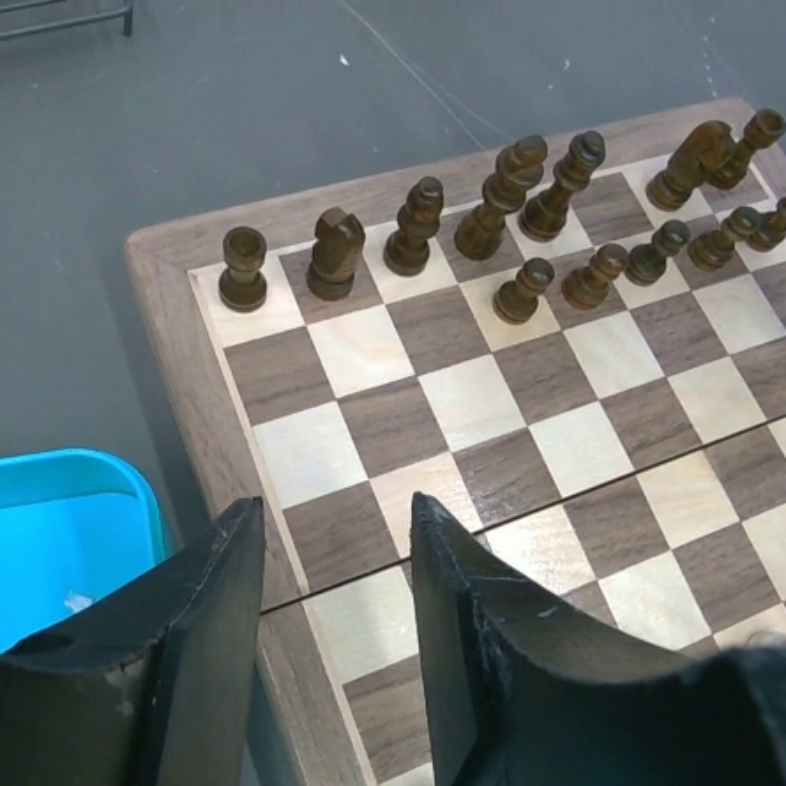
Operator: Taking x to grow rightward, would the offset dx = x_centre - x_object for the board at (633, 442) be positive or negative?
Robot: negative
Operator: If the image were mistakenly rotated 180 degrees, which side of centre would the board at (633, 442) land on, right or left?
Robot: left
